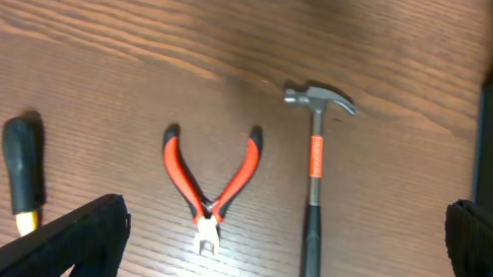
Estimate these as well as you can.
A scanner reads this picture one horizontal line at a time, beginning with the top line. Which of the red-handled pliers located at x=209, y=210 or the dark green-handled screwdriver located at x=21, y=128 does it reach first?
A. the dark green-handled screwdriver
B. the red-handled pliers

A. the dark green-handled screwdriver

Which side of the image, right or left, is farther from the dark green-handled screwdriver located at x=21, y=128?
A. right
B. left

A. right

To list the dark green-handled screwdriver located at x=21, y=128 after the red-handled pliers located at x=209, y=210 when naming things across the image from one edge to the other, which edge, left or right, do you begin at?
A. right
B. left

A. right

